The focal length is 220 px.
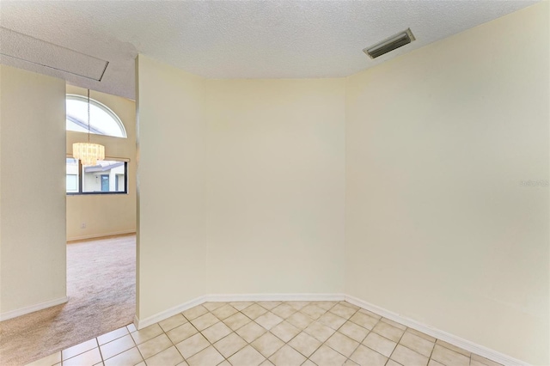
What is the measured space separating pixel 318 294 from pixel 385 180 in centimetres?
147

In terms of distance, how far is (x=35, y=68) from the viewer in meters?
2.20

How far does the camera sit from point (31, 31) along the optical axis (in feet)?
5.50

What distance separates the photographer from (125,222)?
5.75 metres

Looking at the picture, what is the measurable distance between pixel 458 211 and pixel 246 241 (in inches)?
80.0

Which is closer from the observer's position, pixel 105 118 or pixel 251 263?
pixel 251 263

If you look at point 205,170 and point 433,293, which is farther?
point 205,170

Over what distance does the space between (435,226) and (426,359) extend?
1.02 m

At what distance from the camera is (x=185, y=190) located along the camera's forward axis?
2.34 metres

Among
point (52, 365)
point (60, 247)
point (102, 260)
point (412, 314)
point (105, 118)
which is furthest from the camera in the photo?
point (105, 118)

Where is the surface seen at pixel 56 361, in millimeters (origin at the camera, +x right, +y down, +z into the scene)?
(-1639, 1336, 1618)

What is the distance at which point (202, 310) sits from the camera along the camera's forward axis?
2295mm

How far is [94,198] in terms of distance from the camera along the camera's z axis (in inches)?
208

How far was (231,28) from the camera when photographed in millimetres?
1684

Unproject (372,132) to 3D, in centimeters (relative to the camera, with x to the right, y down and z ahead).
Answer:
(103, -53, 228)

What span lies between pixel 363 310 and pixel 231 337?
138 cm

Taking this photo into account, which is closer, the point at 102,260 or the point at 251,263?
the point at 251,263

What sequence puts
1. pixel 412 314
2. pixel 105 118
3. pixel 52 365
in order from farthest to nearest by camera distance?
1. pixel 105 118
2. pixel 412 314
3. pixel 52 365

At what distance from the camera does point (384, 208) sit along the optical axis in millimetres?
2197

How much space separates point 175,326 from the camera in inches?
80.3

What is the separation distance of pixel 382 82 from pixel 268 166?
57.6 inches

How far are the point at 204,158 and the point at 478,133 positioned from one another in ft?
8.33

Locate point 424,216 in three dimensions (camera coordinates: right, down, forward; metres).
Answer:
(1.36, 0.30, 1.95)
